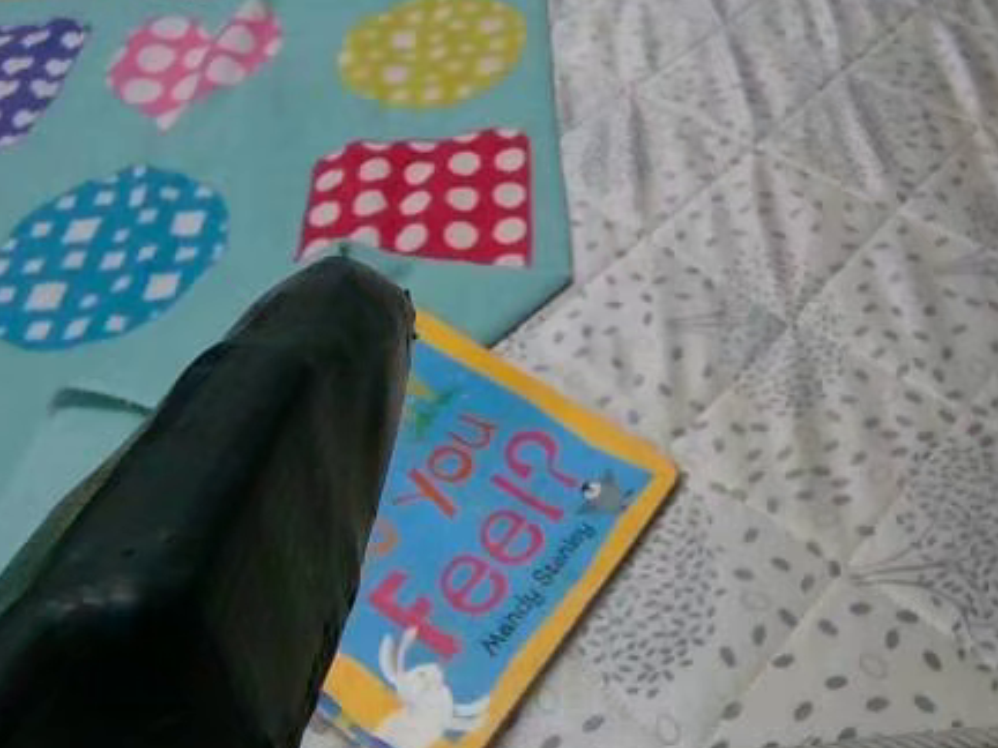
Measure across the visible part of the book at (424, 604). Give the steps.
Physical span ≈ 16.2 cm
Opposite edges: (349, 733), (551, 391)
Apparent span = sqrt((551 - 349)^2 + (733 - 391)^2) = 397 px
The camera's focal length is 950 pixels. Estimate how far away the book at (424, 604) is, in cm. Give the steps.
Distance = focal length * physical span / apparent span = 950 * 16.2 / 397 = 38.8 cm
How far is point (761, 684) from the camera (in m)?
0.36
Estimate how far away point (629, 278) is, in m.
0.50
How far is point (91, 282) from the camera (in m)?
0.50
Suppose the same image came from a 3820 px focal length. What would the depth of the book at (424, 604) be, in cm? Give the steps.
Distance = focal length * physical span / apparent span = 3820 * 16.2 / 397 = 155.9 cm
